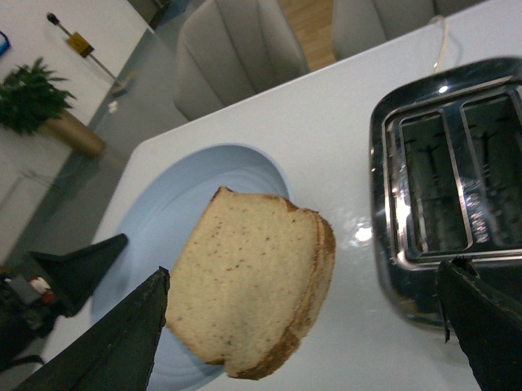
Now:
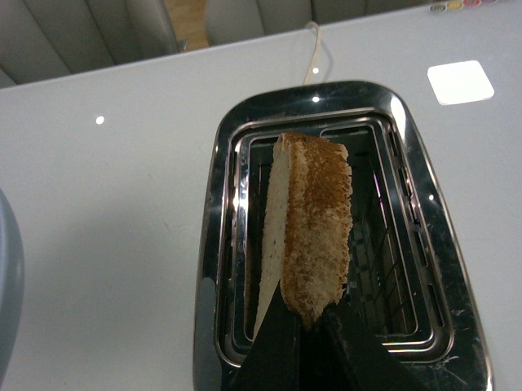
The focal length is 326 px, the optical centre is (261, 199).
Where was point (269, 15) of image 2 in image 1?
[390, 20]
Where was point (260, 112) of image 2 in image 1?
[405, 99]
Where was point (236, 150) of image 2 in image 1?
[389, 129]
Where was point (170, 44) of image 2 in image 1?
[303, 65]
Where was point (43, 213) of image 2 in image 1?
hidden
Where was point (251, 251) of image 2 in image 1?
[412, 197]
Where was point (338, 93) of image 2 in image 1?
[475, 71]
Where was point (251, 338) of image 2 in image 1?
[420, 252]
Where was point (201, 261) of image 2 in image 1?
[373, 207]
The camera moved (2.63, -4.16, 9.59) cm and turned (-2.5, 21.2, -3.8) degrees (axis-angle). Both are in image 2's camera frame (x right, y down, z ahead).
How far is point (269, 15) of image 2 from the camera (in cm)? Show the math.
In image 1: (390, 20)
Lens distortion: small
Without the rotation = (390, 20) rotated by (2.5, -21.2, 3.8) degrees = (276, 20)
Shift in x = 276 − 269 = 7 px, too small to triangulate
Depth ≈ 77.1 cm
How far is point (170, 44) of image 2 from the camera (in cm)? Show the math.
In image 1: (303, 65)
Lens distortion: small
Without the rotation = (303, 65) rotated by (2.5, -21.2, 3.8) degrees = (190, 45)
Shift in x = 190 − 170 = 20 px
Pixels from centre = 190 − 261 = -71 px
Depth = (focal length × move right − pixels from centre × move ahead) ÷ shift = (326 × 2.63 − (-71) × 9.59) ÷ 20 = (857.38 − (-680.89)) ÷ 20 = 1538.27 ÷ 20 = 76.9 cm
